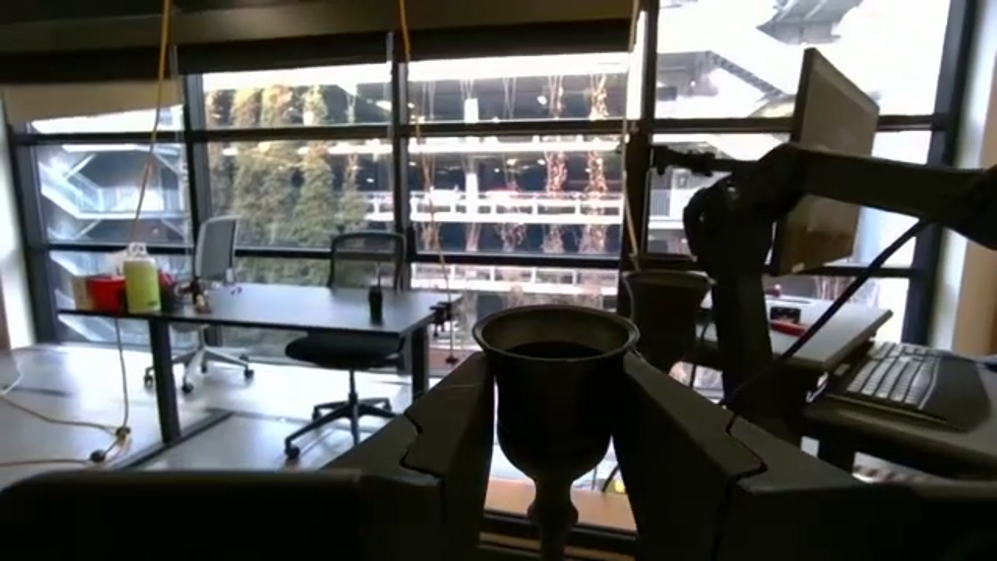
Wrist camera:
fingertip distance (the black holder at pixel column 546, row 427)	14mm.
